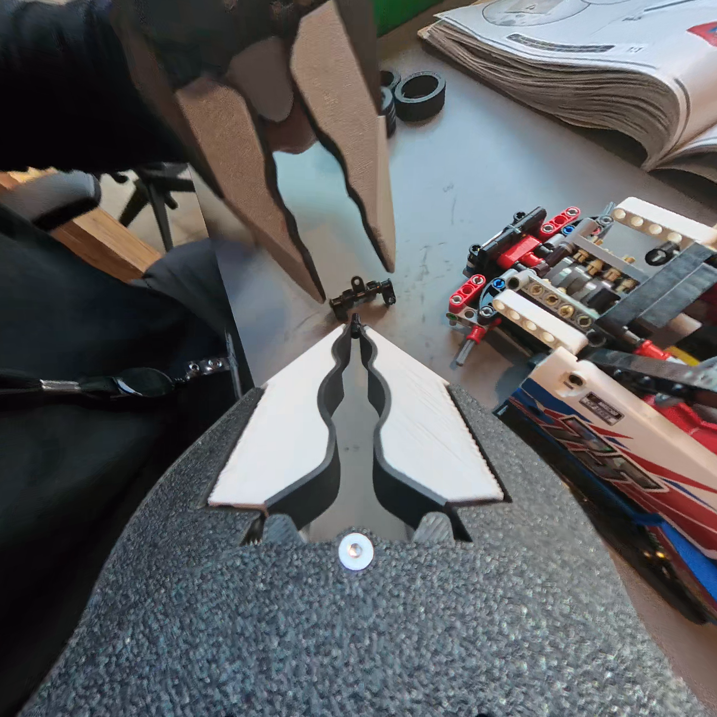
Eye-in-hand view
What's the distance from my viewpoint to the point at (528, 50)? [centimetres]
Estimated at 22.1 centimetres.
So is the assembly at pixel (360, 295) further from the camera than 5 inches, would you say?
yes
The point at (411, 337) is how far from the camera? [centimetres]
I'd say 18.4 centimetres.
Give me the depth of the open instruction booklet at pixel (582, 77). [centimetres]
Approximately 19.5 centimetres.
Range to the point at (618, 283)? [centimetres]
I'd estimate 13.7 centimetres.
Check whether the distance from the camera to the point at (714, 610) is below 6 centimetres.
no
